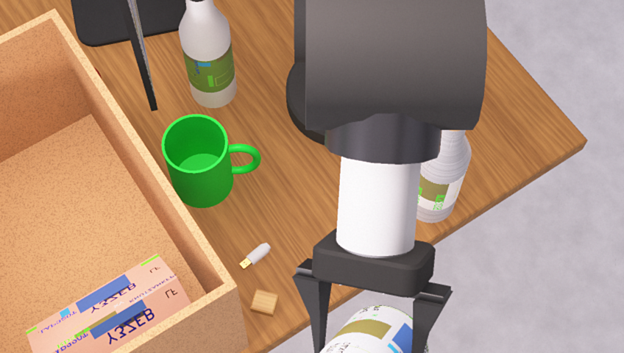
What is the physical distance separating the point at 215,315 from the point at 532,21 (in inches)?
58.97

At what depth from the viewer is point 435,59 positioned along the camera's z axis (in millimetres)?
632

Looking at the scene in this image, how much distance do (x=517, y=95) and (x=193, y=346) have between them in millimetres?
552

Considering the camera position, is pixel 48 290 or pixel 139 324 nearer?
pixel 139 324

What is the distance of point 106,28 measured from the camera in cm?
129.9

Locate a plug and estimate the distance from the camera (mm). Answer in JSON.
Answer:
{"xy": [255, 255], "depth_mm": 1163}

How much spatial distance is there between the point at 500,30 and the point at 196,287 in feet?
4.281

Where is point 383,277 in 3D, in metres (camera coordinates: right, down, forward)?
(0.051, 0.073, 0.698)

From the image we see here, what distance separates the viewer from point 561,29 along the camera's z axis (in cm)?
223.3

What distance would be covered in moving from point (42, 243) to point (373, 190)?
24.40 inches

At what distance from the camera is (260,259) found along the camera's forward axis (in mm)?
1166

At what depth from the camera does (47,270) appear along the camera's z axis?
3.813 feet

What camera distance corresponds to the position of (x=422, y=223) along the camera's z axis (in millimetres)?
1194

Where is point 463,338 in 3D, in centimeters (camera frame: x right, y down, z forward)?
(29.9, 32.1, 192.4)

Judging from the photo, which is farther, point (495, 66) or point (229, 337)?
point (495, 66)

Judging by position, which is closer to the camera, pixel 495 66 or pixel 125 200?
pixel 125 200

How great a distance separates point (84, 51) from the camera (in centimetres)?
129.6

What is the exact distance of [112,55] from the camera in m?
1.293
